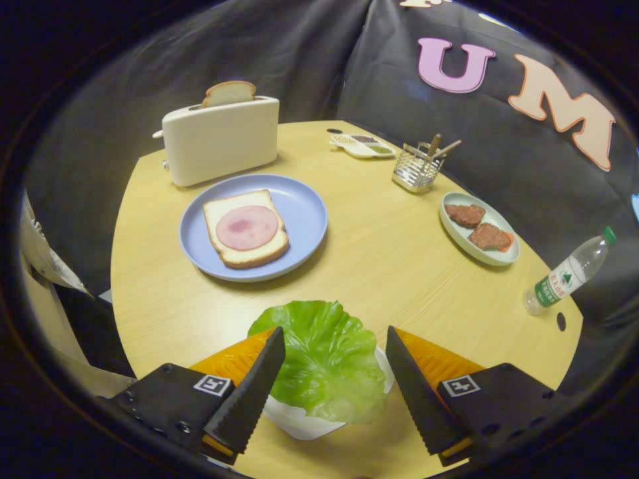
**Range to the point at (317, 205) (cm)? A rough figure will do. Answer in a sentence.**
The range from the camera to the point at (317, 205) is 32 centimetres.

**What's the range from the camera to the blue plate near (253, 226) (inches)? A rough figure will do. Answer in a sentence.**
The blue plate near (253, 226) lies at roughly 11 inches from the camera.

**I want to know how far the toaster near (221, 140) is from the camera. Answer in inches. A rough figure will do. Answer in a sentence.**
Measured from the camera, the toaster near (221, 140) is 12 inches away.

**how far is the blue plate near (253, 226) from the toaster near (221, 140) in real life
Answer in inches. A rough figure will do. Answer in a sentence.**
The blue plate near (253, 226) lies at a distance from the toaster near (221, 140) of about 8 inches.

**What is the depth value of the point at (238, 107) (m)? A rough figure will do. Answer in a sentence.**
The camera is separated from the point at (238, 107) by 0.28 metres.

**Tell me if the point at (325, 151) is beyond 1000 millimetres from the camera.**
No

